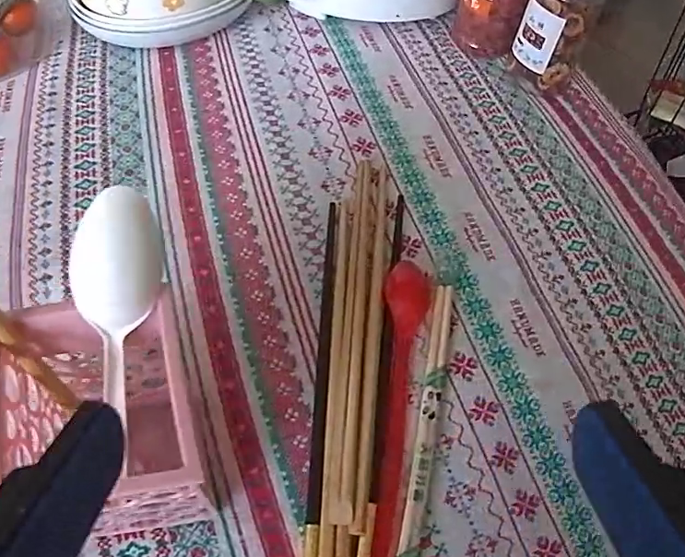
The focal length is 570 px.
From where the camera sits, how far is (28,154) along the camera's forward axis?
34.9cm

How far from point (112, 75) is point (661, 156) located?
22.57 inches

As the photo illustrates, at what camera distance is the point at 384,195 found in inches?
14.27

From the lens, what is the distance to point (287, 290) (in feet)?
1.055

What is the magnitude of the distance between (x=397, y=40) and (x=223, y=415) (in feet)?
1.142

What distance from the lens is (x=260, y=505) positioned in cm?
25.6

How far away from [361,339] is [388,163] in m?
0.140

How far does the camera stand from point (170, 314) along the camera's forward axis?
0.647 ft

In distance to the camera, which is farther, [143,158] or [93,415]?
[143,158]

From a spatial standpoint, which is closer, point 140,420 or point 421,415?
point 140,420

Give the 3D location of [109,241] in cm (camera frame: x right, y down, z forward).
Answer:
(-7.9, -1.2, 18.2)

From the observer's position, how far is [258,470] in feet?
0.869

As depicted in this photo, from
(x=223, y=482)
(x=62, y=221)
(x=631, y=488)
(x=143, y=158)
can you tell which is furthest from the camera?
(x=143, y=158)

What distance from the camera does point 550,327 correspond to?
1.066 ft

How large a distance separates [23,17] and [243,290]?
336 mm

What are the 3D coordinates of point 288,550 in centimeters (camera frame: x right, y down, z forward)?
(-2.6, 12.8, 24.5)

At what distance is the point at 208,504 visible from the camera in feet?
0.719

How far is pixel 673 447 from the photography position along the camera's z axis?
28.4 centimetres

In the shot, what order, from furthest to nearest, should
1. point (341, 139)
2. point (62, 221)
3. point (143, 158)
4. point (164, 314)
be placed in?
point (341, 139)
point (143, 158)
point (62, 221)
point (164, 314)

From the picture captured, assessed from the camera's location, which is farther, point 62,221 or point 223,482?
point 62,221

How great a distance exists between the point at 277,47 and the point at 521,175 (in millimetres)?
222

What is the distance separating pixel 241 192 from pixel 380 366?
144mm

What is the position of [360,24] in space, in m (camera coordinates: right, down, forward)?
(0.015, -0.225, 0.468)
